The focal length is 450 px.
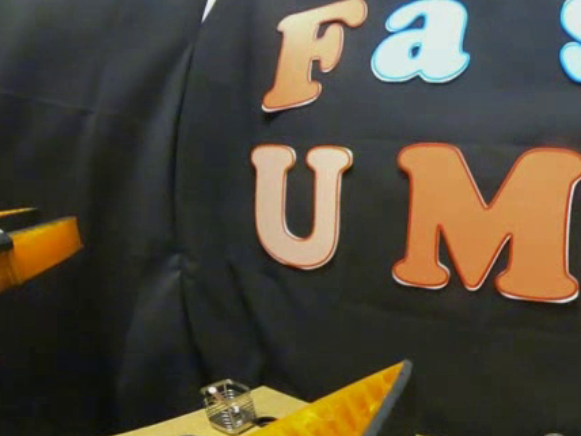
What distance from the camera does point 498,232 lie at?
0.686 meters

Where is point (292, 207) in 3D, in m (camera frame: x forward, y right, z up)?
(0.927, 0.004, 0.026)

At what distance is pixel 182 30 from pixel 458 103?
832 mm

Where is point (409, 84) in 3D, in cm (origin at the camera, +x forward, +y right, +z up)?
(78.0, 20.7, 28.2)

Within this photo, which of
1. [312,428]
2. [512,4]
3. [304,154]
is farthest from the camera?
[304,154]

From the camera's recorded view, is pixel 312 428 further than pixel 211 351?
No

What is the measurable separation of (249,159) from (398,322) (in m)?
0.506

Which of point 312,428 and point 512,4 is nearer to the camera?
point 312,428

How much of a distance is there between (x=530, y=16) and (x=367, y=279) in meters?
0.630

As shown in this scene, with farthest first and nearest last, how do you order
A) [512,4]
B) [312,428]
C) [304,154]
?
[304,154] > [512,4] > [312,428]

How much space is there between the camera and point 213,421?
0.843 m

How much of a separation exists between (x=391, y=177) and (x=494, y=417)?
55.2 centimetres

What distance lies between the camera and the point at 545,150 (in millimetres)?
628

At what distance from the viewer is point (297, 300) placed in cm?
93.2

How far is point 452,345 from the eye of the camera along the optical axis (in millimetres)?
743

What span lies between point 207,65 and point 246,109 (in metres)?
0.216

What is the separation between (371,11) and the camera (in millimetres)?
840

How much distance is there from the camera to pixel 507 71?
668 mm

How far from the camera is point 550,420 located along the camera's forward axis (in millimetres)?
638

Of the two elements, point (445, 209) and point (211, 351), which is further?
point (211, 351)

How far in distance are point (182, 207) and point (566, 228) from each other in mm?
880

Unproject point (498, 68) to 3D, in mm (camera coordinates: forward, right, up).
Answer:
(678, 343, 303)

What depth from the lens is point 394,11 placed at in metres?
0.806
